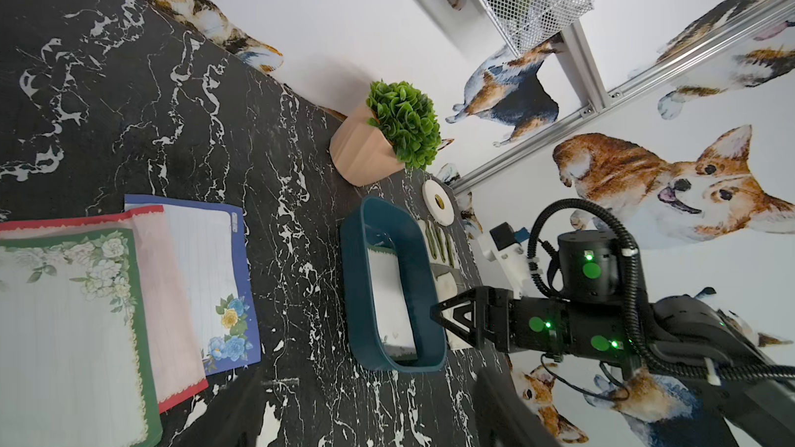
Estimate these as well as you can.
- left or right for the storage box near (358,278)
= left
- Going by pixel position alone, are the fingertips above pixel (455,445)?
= yes
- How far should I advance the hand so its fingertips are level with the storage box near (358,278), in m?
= 0.296
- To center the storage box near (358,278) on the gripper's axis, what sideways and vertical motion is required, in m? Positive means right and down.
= -0.015, 0.207
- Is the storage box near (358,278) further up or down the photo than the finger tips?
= up
